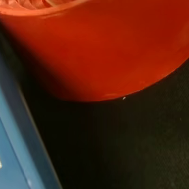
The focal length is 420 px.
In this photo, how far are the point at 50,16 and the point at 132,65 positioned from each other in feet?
0.13

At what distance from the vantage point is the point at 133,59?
0.16 meters

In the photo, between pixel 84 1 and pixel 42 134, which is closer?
pixel 84 1

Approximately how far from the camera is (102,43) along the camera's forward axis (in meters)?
0.15

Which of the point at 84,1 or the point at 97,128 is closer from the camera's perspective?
the point at 84,1

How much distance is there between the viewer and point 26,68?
0.18 metres

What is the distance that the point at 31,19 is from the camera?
5.79 inches

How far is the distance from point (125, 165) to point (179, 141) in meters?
0.02

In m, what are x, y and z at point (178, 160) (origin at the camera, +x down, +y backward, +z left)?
(0.023, -0.146, -0.029)

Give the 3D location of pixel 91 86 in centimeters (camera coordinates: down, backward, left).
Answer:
(-0.3, -16.9, 0.1)

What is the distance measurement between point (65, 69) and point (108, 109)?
25 mm

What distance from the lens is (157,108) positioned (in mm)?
163

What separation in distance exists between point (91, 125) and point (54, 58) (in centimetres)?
3.1

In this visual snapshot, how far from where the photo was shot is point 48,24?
0.15m

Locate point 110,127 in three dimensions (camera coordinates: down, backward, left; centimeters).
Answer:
(1.3, -16.5, -0.6)

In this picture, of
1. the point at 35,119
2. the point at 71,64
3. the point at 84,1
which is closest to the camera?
the point at 84,1

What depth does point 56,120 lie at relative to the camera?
0.18 m

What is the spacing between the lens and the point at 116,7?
0.470ft

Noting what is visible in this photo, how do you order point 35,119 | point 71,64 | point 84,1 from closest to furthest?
point 84,1, point 71,64, point 35,119

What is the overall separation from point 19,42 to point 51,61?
1.5cm

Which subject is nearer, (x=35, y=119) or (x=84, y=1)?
(x=84, y=1)

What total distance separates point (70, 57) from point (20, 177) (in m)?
0.06

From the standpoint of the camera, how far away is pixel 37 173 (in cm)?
11.3
